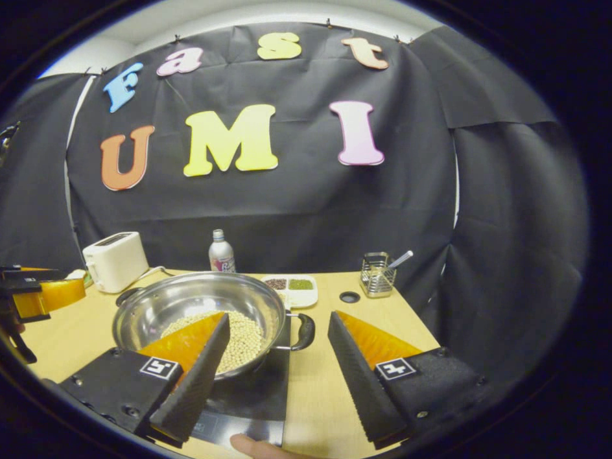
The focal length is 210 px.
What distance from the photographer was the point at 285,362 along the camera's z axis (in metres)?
0.26

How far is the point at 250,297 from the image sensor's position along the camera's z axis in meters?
0.34

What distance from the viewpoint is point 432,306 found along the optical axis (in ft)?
2.68

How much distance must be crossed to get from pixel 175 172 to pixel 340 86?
0.76 m

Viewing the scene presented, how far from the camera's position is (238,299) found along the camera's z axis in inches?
13.89

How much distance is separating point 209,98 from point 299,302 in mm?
900

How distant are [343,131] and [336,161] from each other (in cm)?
13.5

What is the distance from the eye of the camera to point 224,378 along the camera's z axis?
136 mm

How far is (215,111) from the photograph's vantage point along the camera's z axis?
0.64 m

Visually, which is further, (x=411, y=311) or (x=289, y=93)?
(x=289, y=93)

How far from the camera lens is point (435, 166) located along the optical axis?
0.69m

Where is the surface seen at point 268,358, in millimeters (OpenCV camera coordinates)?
(-51, 225, 261)

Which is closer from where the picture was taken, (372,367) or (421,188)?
(372,367)

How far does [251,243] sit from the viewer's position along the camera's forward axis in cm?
75.2

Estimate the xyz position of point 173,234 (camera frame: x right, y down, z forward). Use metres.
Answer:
(-0.529, 0.019, 0.716)

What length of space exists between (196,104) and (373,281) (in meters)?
0.96

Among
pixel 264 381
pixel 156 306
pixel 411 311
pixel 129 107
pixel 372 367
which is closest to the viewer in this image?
pixel 372 367
